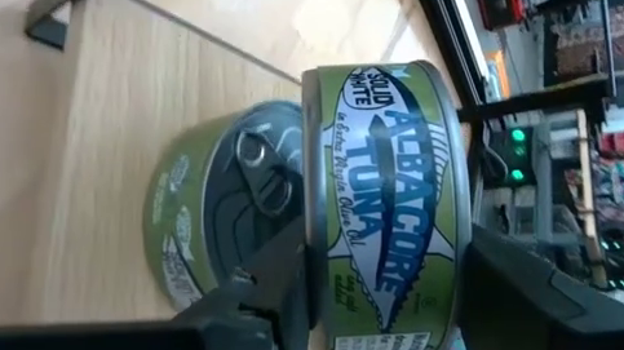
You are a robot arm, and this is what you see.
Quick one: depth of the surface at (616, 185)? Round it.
About 119 in.

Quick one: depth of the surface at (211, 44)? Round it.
About 7 in.

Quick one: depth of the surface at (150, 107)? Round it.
About 6 in.

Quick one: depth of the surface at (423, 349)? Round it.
About 4 in.

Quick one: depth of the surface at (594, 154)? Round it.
About 122 in.

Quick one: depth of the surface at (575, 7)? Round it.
About 165 in.

